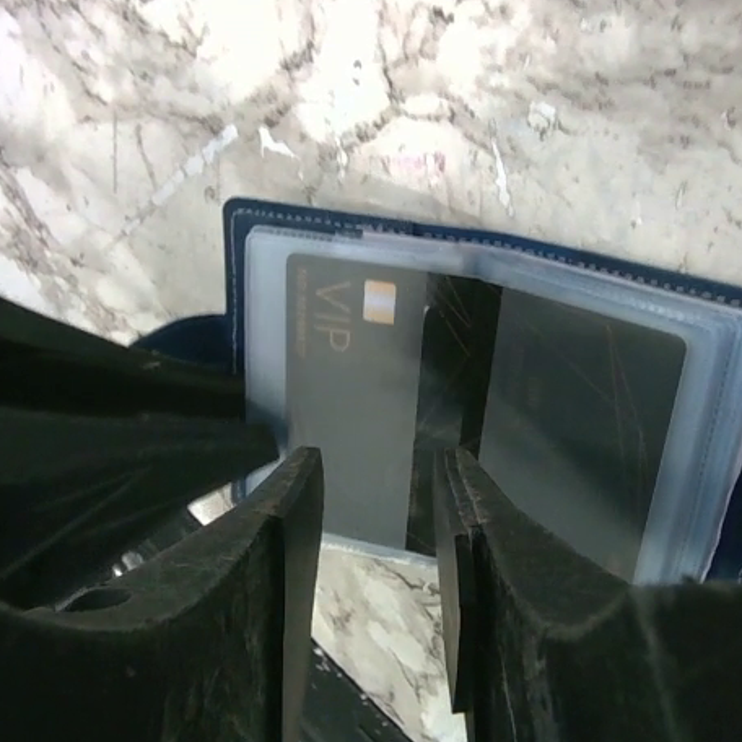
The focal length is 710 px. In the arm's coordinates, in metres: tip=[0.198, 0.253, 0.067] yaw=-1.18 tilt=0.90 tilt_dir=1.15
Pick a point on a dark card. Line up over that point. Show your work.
Dark card: pixel (357, 303)
Where the gripper would land: (490, 413)
Offset right in the image ≈ -0.033 m
Offset up in the image ≈ 0.027 m
Image right, in the arm's axes = (cos(yaw), sin(yaw)) = (cos(-1.18), sin(-1.18)) = (0.381, -0.925)
Image up, in the arm's axes = (-sin(yaw), cos(yaw)) = (0.925, 0.381)
Move = offset right · image right + offset up · image up = -0.033 · (0.381, -0.925) + 0.027 · (0.925, 0.381) = (0.012, 0.041) m
New position = tip + move = (0.198, 0.253) + (0.012, 0.041) = (0.210, 0.294) m
Distance to move = √(0.012² + 0.041²) = 0.043 m
Lined up before the move (within 0.02 m)? 0.043 ≥ 0.02, so no
